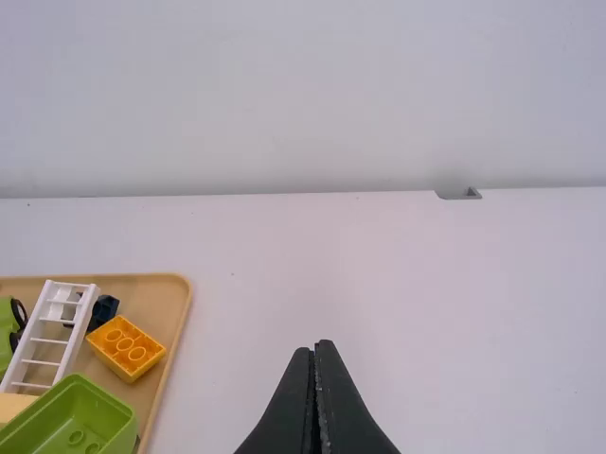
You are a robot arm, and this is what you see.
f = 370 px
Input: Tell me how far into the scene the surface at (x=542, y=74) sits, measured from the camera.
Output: ~51.6 cm
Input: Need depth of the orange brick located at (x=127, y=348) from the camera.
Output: ~29.2 cm
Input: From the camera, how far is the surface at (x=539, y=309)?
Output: ~36.2 cm
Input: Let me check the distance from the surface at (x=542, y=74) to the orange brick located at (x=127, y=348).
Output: ~61.0 cm
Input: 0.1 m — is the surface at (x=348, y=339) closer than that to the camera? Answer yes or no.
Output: No
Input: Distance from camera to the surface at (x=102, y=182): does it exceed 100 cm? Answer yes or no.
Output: No
